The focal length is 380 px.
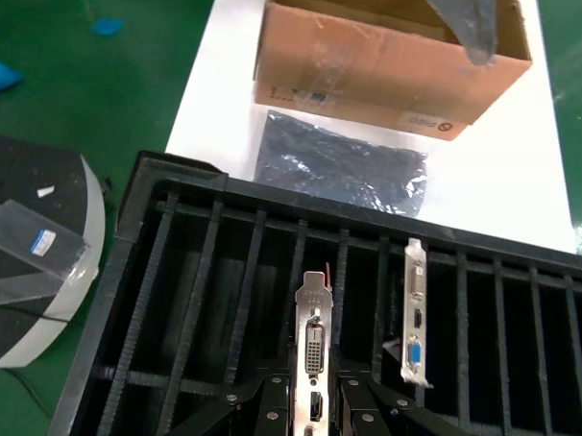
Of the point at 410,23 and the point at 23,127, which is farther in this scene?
the point at 23,127

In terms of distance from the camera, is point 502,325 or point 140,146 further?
point 140,146

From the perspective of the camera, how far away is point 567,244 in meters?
0.542

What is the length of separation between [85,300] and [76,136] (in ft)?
1.778

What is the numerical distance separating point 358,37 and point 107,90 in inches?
43.51

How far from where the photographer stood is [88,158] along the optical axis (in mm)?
1146

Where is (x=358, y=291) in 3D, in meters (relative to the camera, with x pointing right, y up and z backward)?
(0.067, -0.073, -0.374)

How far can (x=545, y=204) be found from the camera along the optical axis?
0.564m

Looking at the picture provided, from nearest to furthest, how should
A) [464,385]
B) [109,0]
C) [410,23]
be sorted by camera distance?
[464,385], [410,23], [109,0]

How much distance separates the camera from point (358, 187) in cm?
50.2

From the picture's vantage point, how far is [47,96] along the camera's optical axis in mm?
1188

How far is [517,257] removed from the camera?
1.181ft

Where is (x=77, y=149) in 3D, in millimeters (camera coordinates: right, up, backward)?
(-657, 212, -1148)

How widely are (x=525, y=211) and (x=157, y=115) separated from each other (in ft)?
3.643

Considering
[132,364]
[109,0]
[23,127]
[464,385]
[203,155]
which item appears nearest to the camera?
[132,364]

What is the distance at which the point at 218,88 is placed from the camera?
1.728ft

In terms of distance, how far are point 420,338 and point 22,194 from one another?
2.917 ft

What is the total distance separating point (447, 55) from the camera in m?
0.418

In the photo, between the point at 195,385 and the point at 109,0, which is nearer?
the point at 195,385

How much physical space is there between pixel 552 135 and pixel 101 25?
56.83 inches

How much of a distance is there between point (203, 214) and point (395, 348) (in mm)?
206

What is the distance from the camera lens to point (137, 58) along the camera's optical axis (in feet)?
4.330

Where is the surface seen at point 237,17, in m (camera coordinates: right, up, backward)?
(-0.083, 0.311, -0.579)
